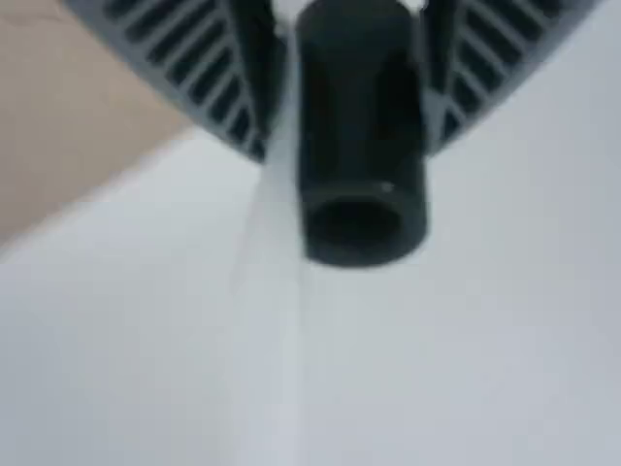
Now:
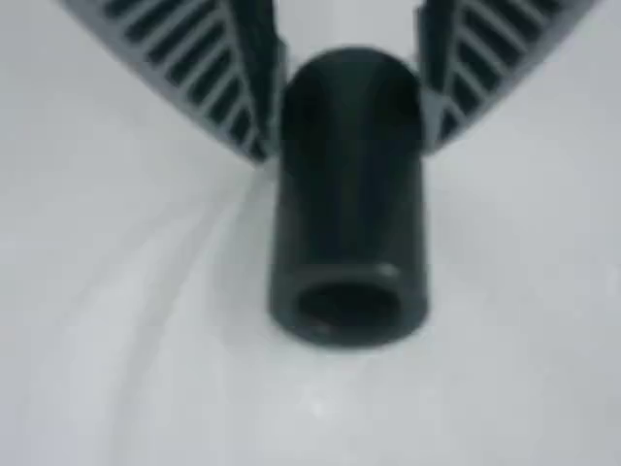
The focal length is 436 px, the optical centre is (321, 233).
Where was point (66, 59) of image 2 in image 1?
[70, 54]
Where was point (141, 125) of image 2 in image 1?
[131, 89]
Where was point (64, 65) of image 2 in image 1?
[69, 58]
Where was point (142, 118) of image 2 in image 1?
[131, 84]
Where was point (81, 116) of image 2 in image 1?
[83, 95]
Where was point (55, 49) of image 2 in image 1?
[62, 48]
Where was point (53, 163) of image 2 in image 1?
[62, 139]
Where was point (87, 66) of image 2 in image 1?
[87, 55]
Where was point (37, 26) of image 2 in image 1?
[47, 35]
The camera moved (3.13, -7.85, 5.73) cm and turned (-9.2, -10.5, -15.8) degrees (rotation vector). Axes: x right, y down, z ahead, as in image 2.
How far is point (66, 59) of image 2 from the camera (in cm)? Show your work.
Same point in image 1: (70, 54)
Lens distortion: small
Corrected for the turn = (70, 54) rotated by (9.2, 10.5, 15.8) degrees = (215, -70)
Parallax in x = 215 - 66 = 149 px
Pixels from centre = 215 - 321 = -106 px
Depth = (focal length * move right - pixels from centre * move ahead) / parallax = (436 * 3.13 - (-106) * 5.73) / 149 = (1364.68 - (-607.38)) / 149 = 1972.06 / 149 = 13.2 cm
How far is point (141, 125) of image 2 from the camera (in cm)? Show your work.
Same point in image 1: (131, 89)
Lens distortion: small
Corrected for the turn = (131, 89) rotated by (9.2, 10.5, 15.8) degrees = (264, -21)
Parallax in y = -21 - 125 = -146 px
Pixels from centre = -21 - 233 = -254 px
Depth = (focal length * move down - pixels from centre * move ahead) / parallax = (436 * (-7.85) - (-254) * 5.73) / (-146) = (-3422.6 - (-1455.42)) / (-146) = -1967.18 / (-146) = 13.5 cm
